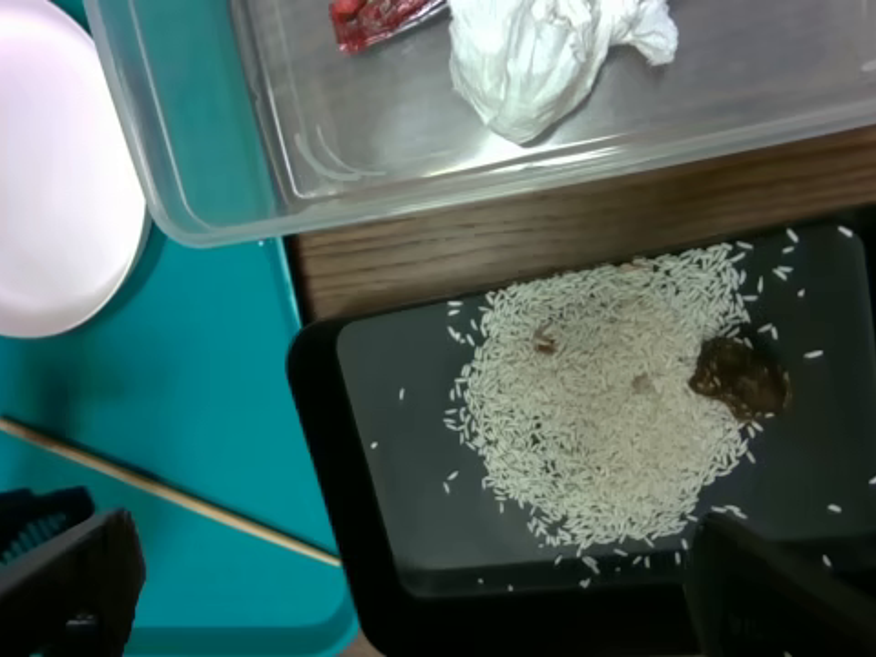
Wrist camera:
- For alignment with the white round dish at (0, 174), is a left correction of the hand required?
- yes
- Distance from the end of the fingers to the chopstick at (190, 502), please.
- Straight-line range from the fingertips to the chopstick at (190, 502): 31 cm.
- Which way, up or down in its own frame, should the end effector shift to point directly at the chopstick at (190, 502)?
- For pointing at the chopstick at (190, 502), the required vertical shift in the end effector's frame is down.
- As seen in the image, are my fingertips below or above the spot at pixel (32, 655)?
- In the image, the fingertips are above the spot at pixel (32, 655).
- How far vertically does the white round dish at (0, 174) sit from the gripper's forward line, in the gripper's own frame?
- The end-effector-frame vertical offset from the gripper line to the white round dish at (0, 174) comes out to 1 cm up.
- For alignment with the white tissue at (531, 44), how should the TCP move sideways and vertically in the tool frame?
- The end effector points straight at the white tissue at (531, 44) after shifting 4 cm to the right and 8 cm up.
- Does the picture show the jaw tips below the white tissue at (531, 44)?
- Yes.
